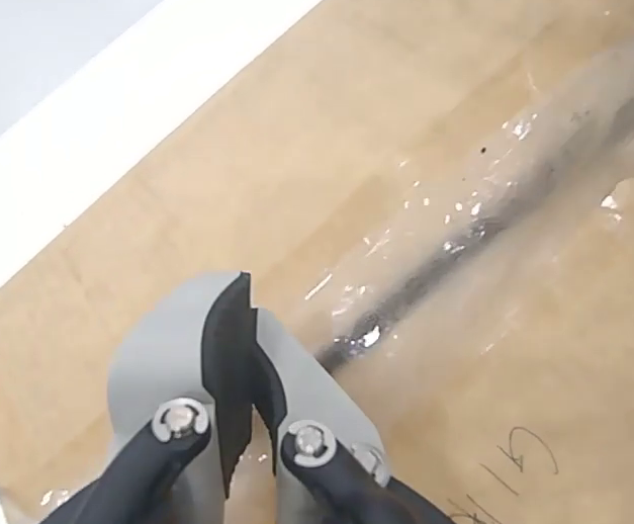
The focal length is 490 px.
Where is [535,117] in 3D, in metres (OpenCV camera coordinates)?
(0.072, -0.047, 0.175)

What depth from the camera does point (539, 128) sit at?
0.17 metres

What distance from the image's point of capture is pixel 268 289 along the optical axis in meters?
0.17

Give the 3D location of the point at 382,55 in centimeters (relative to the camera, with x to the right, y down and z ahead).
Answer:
(2.5, -8.0, 20.1)

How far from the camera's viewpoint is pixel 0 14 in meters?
1.48

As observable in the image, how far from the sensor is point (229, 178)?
0.20 metres

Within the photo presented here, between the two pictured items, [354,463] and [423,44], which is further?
[423,44]

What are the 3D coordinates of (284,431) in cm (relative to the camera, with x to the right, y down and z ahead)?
(-0.6, 3.3, 9.3)

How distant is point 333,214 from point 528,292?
0.225 ft

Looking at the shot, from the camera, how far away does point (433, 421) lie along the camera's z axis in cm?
15.1

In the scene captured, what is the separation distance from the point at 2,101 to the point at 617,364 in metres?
1.65

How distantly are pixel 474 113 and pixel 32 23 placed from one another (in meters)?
1.71

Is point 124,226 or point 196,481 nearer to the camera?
point 196,481

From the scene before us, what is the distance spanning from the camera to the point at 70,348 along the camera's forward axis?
0.18m

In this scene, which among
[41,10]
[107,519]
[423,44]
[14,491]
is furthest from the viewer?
[41,10]

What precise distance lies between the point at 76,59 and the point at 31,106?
7.34 inches

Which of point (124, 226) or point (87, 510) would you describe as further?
point (124, 226)

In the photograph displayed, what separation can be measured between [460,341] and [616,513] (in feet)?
0.21

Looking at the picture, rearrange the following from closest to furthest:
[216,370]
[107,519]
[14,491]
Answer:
[107,519], [216,370], [14,491]

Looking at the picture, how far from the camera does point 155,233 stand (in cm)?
19.2

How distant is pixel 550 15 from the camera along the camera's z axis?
19.0cm

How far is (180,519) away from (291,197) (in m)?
0.13

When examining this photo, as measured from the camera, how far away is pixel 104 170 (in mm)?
414
